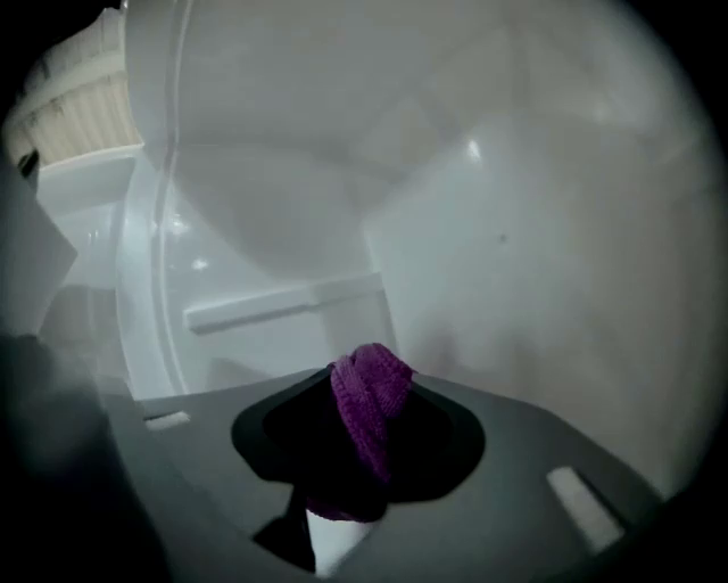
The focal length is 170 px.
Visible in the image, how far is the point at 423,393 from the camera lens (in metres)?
0.07

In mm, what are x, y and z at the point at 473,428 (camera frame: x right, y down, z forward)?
(37, 47, 42)

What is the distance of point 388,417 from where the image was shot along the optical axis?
7.0cm

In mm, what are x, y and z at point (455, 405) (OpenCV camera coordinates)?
(37, 47, 55)

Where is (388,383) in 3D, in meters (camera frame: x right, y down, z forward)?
(0.013, 0.049, 0.080)

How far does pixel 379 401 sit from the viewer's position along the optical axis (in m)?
0.07

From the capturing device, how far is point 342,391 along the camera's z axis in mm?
78

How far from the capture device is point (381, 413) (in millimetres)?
70

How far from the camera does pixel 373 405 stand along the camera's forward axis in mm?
72

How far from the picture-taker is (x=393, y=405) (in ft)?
0.24

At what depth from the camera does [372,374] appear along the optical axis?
0.09 meters

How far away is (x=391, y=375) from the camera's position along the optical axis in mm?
83
